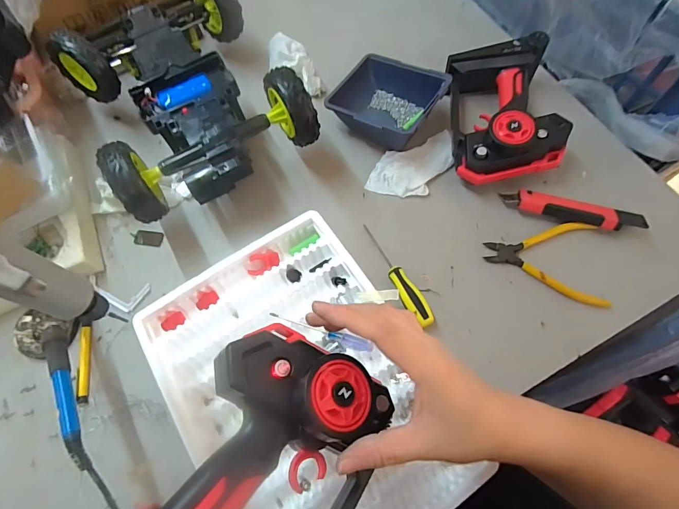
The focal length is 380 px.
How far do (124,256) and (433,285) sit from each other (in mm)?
413

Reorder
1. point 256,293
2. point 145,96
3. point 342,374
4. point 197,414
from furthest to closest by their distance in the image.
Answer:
point 145,96 > point 256,293 > point 197,414 > point 342,374

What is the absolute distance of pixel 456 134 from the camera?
51.1 centimetres

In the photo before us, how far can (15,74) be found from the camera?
536mm

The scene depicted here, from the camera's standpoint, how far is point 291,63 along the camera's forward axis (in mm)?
587

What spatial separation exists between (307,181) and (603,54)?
44.0 cm

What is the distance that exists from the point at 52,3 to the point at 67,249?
1.323ft

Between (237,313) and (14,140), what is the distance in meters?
0.369

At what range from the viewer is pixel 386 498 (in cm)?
38.3

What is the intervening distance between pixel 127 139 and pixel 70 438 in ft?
1.459

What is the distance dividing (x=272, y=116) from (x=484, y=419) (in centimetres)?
40.1

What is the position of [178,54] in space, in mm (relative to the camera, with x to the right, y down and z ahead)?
(-221, -275, 526)

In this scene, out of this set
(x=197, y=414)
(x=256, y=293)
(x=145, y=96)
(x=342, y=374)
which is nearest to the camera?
(x=342, y=374)

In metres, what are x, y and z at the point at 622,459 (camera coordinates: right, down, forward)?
(0.202, 0.145, 0.268)

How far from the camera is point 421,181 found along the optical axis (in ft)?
1.710

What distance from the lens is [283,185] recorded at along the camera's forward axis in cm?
54.2

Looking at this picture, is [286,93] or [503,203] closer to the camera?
[286,93]

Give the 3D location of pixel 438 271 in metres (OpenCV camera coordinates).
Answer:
(0.127, 0.022, 0.485)

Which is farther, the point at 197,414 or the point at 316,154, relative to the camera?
the point at 316,154

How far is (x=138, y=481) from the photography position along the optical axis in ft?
1.380

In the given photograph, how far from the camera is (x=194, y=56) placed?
525mm

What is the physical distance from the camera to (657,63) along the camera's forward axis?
1.610ft

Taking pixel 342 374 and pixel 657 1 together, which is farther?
pixel 657 1
